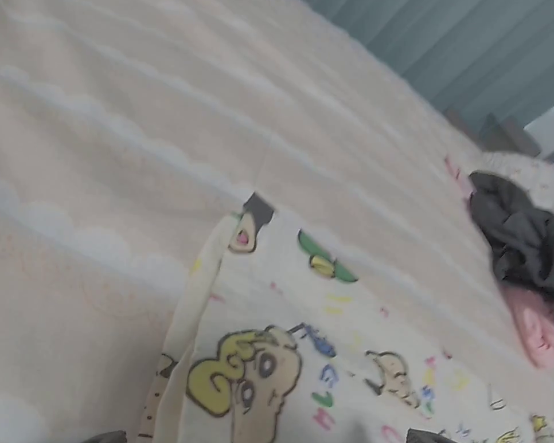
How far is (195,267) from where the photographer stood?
13.5 centimetres

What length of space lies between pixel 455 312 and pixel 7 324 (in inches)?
12.97

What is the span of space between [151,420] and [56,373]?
39 millimetres

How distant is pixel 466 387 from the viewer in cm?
17.0

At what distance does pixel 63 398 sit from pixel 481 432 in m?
0.26

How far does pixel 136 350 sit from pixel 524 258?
51.4 centimetres

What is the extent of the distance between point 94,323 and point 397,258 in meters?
0.23

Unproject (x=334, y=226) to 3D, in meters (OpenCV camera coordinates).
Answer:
(0.041, 0.003, 0.218)

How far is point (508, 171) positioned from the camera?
973mm

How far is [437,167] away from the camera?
1.732 ft

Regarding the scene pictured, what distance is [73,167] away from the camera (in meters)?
0.13

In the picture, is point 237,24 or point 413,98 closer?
point 237,24

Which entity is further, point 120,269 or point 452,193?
point 452,193

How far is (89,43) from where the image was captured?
19.8cm

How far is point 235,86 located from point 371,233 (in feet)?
0.57

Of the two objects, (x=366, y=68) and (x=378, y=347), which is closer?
(x=378, y=347)

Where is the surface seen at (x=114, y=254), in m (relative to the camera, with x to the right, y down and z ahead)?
(-0.069, 0.012, 0.117)

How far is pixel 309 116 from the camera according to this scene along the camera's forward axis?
311 millimetres

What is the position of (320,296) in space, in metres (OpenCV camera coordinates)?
(0.023, 0.038, 0.151)

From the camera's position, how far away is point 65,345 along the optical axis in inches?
3.35

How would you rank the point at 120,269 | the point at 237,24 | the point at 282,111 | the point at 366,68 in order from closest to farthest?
1. the point at 120,269
2. the point at 282,111
3. the point at 237,24
4. the point at 366,68

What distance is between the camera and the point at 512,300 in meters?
0.39

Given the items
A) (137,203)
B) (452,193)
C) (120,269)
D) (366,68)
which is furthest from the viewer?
(366,68)
